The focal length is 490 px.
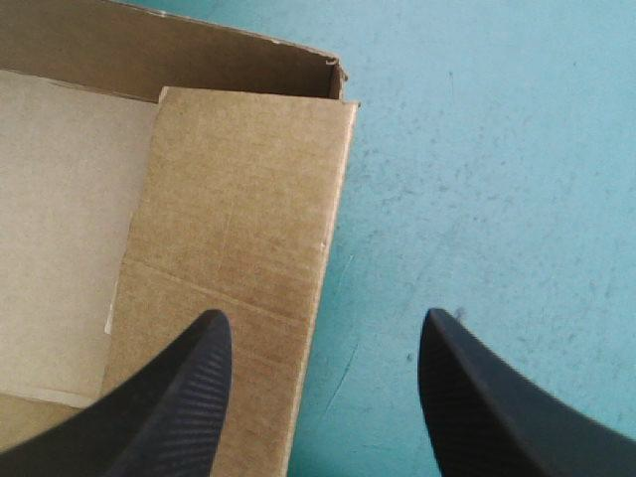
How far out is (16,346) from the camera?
0.272 m

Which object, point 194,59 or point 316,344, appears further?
point 316,344

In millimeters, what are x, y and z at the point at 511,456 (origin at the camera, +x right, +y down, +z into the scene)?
(27, 34, 69)

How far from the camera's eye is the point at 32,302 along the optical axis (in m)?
0.274

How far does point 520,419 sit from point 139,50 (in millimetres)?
205

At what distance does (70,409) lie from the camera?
0.272 metres

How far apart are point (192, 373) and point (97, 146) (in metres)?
0.227

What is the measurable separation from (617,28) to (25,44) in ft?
1.088

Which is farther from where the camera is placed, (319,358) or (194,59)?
(319,358)

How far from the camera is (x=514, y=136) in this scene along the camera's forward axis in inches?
11.68

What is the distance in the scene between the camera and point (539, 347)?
291mm

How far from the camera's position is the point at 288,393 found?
16.4 cm

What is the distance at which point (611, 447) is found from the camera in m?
0.065

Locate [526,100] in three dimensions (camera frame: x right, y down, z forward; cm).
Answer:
(12.6, -6.9, 29.8)

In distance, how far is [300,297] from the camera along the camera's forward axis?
16.5cm

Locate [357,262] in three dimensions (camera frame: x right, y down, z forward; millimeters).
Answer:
(24, 28, 288)

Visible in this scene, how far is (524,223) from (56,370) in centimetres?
28.0

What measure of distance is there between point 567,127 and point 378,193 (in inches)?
4.79

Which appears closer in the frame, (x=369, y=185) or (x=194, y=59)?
(x=194, y=59)

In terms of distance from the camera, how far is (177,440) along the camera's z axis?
8.2 cm

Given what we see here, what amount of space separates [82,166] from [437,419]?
0.806 ft
